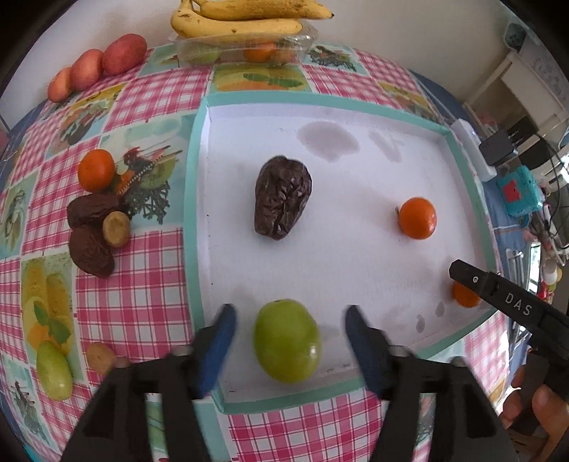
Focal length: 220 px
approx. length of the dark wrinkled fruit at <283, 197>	2.1 inches
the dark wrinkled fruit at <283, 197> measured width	1.4 inches
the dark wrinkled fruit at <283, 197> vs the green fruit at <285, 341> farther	the dark wrinkled fruit
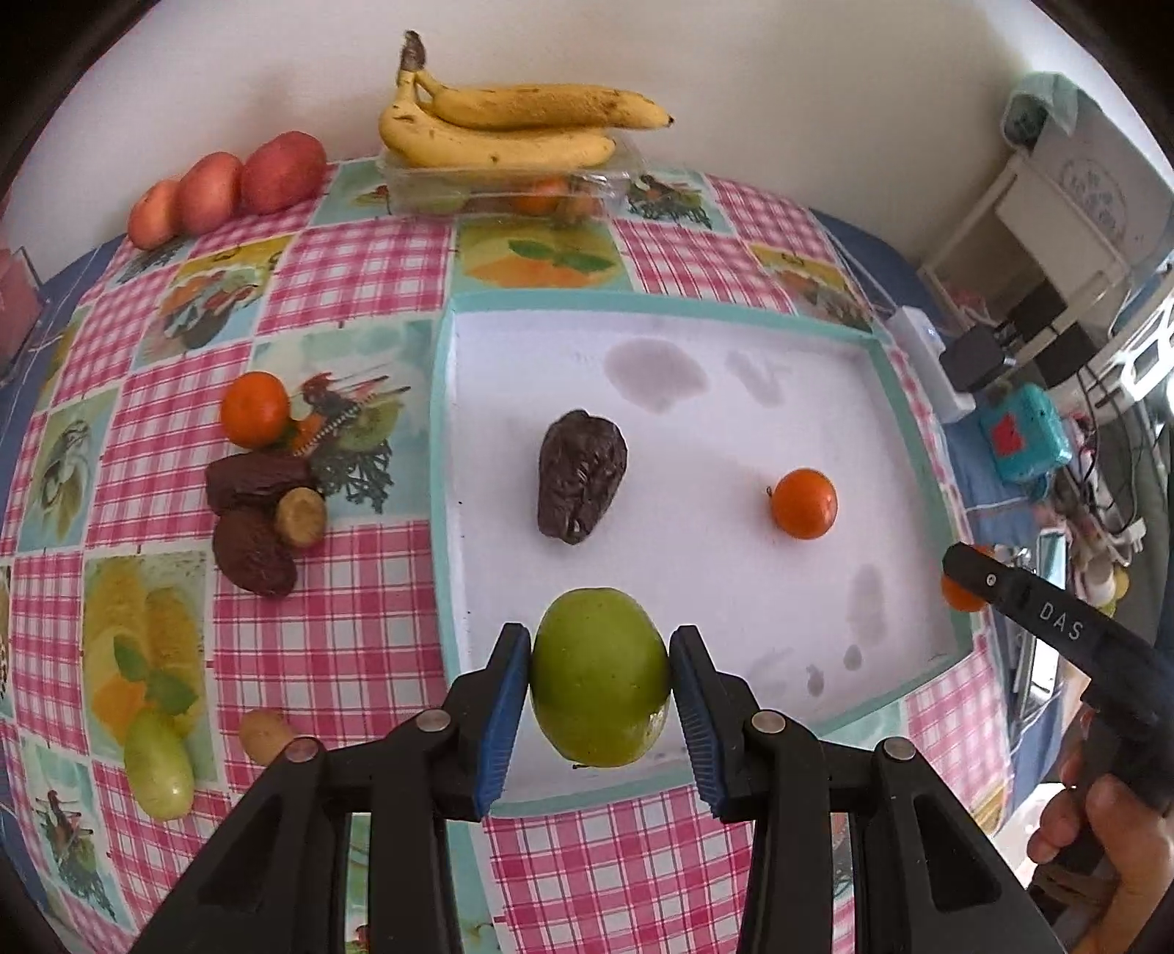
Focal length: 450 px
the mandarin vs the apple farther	the mandarin
